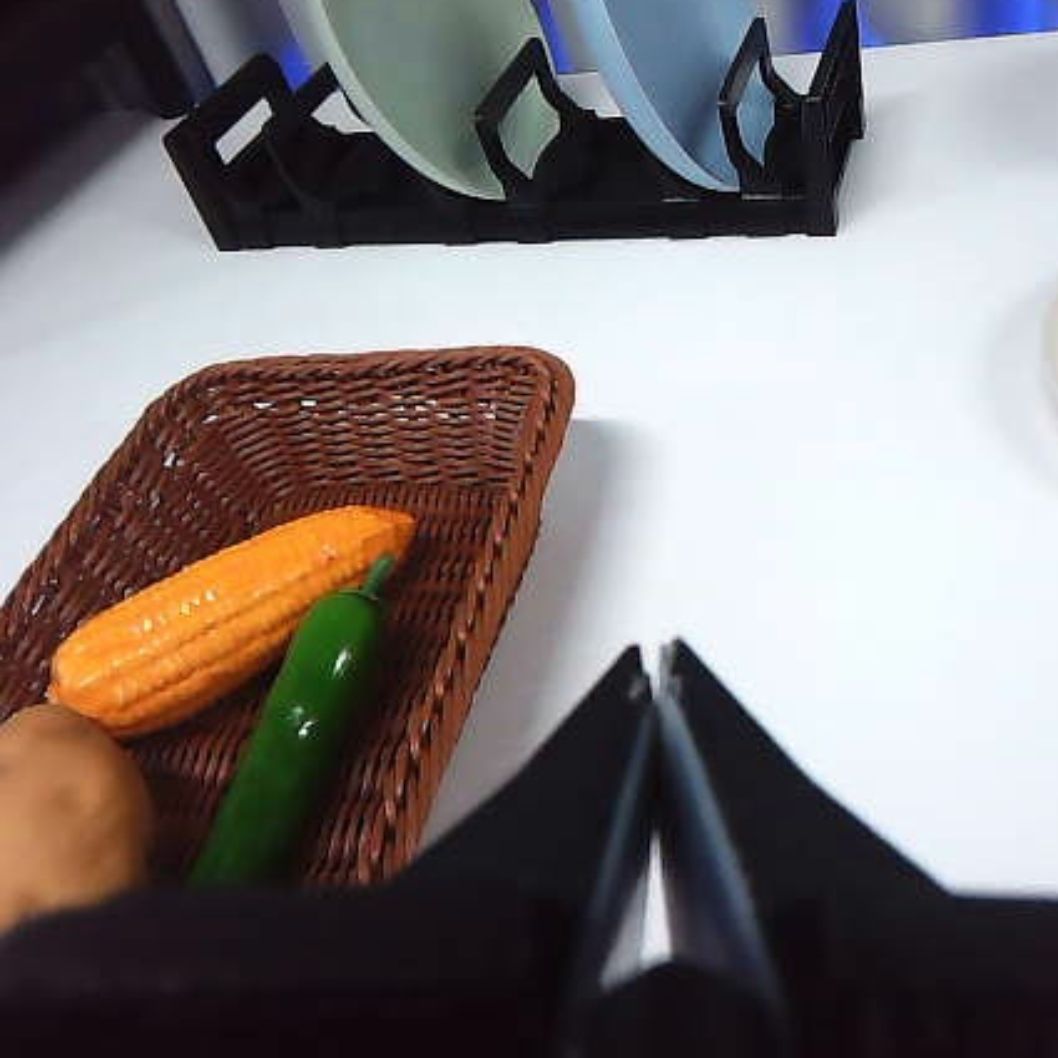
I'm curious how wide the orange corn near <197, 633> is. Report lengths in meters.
Approx. 0.044 meters.
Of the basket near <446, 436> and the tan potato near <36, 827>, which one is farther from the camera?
The basket.
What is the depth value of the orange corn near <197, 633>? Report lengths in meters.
Approx. 0.394 meters.
